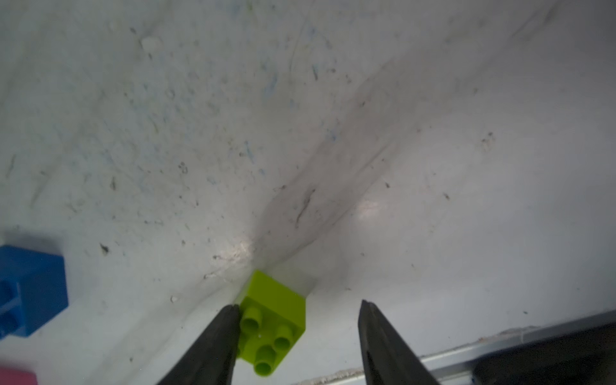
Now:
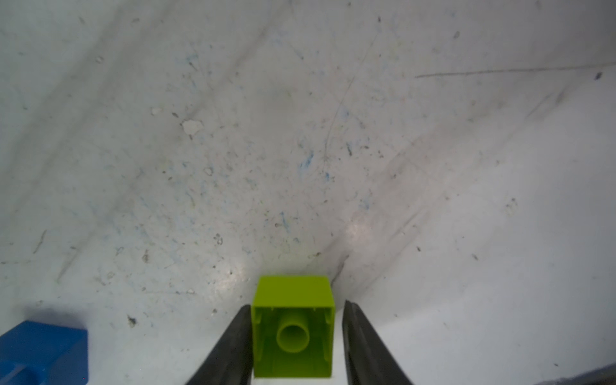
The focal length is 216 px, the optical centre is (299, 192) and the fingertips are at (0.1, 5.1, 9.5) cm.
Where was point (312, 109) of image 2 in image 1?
[275, 25]
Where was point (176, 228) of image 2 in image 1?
[141, 156]
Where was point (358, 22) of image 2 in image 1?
out of view
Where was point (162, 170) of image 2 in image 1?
[124, 92]
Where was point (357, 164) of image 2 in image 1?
[323, 89]
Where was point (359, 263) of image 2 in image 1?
[326, 198]
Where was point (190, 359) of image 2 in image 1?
[162, 289]
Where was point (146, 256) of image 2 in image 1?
[114, 184]
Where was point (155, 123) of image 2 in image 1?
[113, 40]
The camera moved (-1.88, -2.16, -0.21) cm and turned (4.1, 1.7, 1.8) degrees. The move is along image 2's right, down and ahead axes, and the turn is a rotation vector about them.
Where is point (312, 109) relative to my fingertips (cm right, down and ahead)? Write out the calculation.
In image 1: (275, 25)
Lens distortion: small
Corrected for the turn = (275, 25) rotated by (-4.1, -1.7, -1.8) degrees = (265, 49)
Disparity in y = 49 - 109 = -60 px
Pixels from centre = 49 - 192 = -143 px
Depth = (focal length × move down - pixels from centre × move ahead) / disparity = (216 × (-2.16) - (-143) × (-0.21)) / (-60) = (-466.56 - 30.03) / (-60) = -496.59 / (-60) = 8.3 cm
Right of the camera ≈ 0.5 cm
Down from the camera ≈ -3.0 cm
From the fingertips = (right, down, depth) - fingertips = (0.5, -3.0, 8.3) - (0.1, 5.1, 9.5) = (0.4, -8.1, -1.2) cm
Between the fingers? no
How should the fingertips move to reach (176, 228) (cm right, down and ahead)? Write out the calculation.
In image 1: (141, 156)
Lens distortion: small
Corrected for the turn = (141, 156) rotated by (-4.1, -1.7, -1.8) degrees = (132, 176)
Disparity in y = 176 - 228 = -52 px
Pixels from centre = 176 - 192 = -16 px
Depth = (focal length × move down - pixels from centre × move ahead) / disparity = (216 × (-2.16) - (-16) × (-0.21)) / (-52) = (-466.56 - 3.36) / (-52) = -469.92 / (-52) = 9.0 cm
Right of the camera = (x - centre x) × depth / focal length = (176 - 299) × 9.0 / 216 = -5.1 cm
Down from the camera = (y - centre y) × depth / focal length = (228 - 192) × 9.0 / 216 = 1.5 cm
From the fingertips = (right, down, depth) - fingertips = (-5.1, 1.5, 9.0) - (0.1, 5.1, 9.5) = (-5.2, -3.6, -0.5) cm
Between the fingers? no
